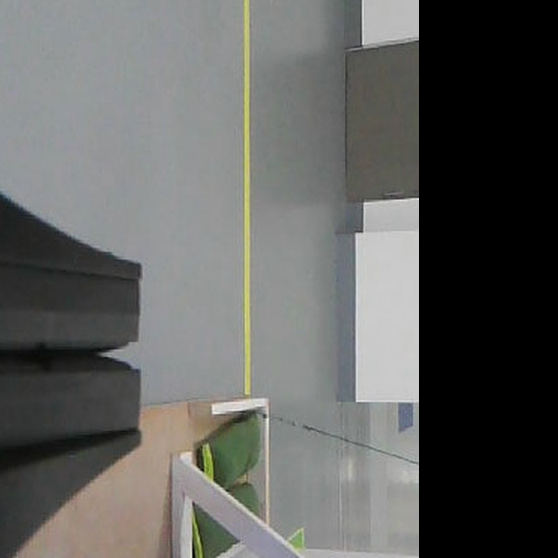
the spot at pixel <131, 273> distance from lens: 0.4 ft
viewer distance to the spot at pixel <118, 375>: 0.4 ft
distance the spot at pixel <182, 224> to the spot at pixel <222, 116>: 1.8 ft
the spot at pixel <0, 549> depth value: 0.3 ft
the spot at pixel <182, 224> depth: 7.6 ft
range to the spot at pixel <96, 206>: 6.2 ft
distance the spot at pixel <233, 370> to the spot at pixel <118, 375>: 8.4 ft
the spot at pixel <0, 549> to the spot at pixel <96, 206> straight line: 6.0 ft
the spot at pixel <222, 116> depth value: 8.8 ft
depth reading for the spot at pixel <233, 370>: 8.7 ft
